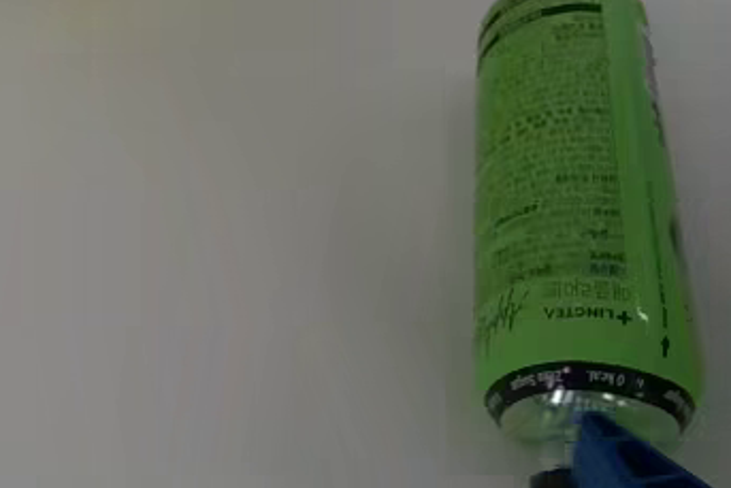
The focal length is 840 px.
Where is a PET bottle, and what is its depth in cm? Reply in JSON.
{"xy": [585, 203], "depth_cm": 24.4}
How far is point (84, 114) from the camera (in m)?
0.399
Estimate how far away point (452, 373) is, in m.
0.278
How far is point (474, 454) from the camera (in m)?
0.260
